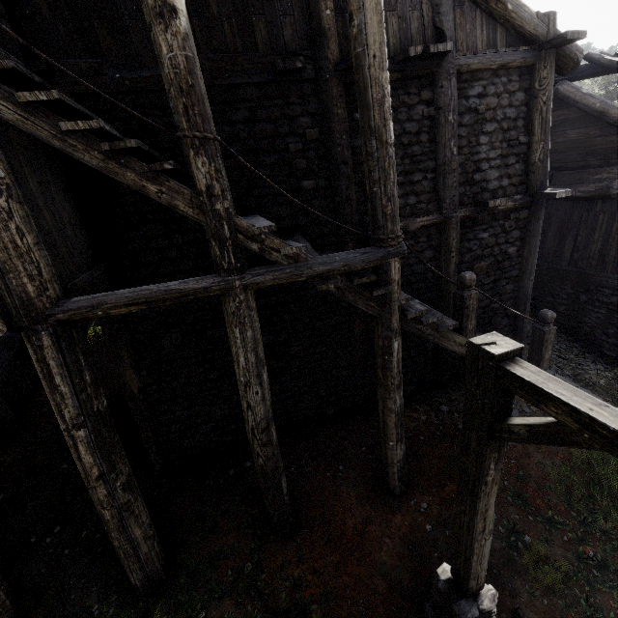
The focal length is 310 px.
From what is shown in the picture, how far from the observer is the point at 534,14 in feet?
20.0

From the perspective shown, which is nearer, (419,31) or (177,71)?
(177,71)

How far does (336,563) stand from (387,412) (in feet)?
9.03

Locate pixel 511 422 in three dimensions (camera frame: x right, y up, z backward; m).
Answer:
(1.69, -0.95, -2.57)

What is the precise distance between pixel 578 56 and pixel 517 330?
21.1 feet

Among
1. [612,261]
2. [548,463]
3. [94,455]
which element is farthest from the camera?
[612,261]

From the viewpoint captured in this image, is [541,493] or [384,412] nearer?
[384,412]

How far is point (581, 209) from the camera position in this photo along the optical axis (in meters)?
9.35

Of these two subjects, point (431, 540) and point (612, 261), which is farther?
point (612, 261)

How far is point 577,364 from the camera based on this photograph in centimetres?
903

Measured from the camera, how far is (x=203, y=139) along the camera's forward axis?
3498 mm

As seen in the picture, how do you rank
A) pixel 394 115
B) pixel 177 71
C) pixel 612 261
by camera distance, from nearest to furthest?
pixel 177 71 < pixel 394 115 < pixel 612 261

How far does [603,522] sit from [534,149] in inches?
297

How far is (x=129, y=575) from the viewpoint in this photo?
16.6 feet

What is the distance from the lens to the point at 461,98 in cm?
636

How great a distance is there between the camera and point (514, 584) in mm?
4926

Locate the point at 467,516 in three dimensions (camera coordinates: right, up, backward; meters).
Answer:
(1.73, -2.25, -3.36)

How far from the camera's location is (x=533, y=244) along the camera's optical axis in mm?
7848

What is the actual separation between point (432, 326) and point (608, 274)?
7462 mm

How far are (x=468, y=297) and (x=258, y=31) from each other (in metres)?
5.69

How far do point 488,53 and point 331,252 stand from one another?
5.03m

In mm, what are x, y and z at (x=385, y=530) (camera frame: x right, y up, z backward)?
(1448, -4180, -5828)

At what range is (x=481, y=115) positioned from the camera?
657cm
